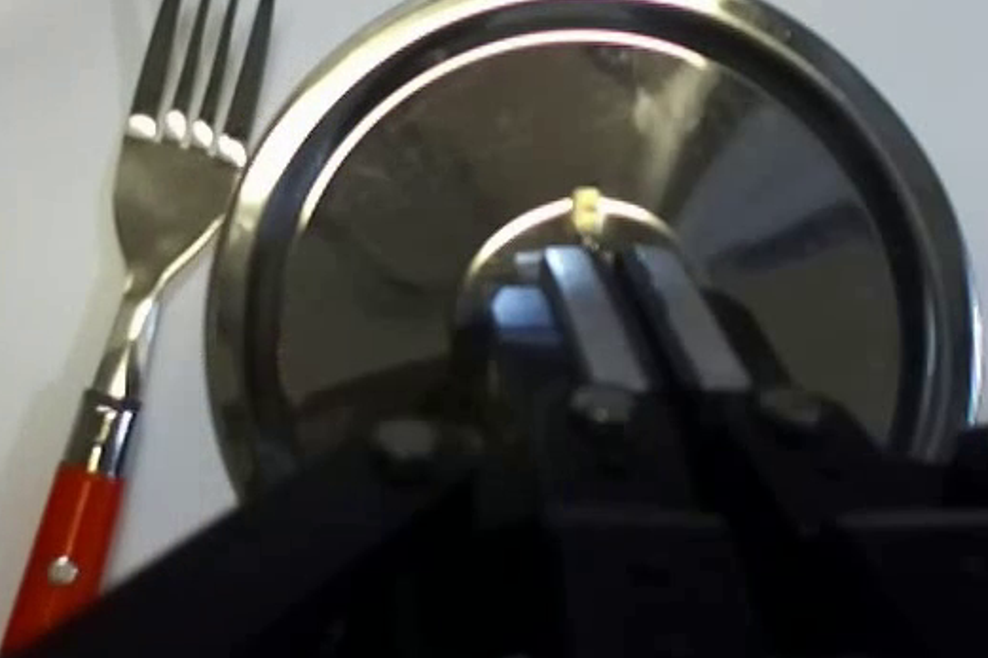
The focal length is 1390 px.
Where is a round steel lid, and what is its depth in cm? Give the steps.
Position in the image: (600, 76)
Opposite edges: (221, 236), (945, 196)
Apparent size = sqrt((945 - 221)^2 + (236 - 196)^2) = 725 px
Real size ≈ 10.0 cm
Distance from the camera = focal length * real size / apparent size = 1390 * 10.0 / 725 = 19.2 cm
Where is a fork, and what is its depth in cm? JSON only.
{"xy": [186, 152], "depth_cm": 29.6}
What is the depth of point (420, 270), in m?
0.192
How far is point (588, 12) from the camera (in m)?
0.191
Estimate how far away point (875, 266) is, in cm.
19.2
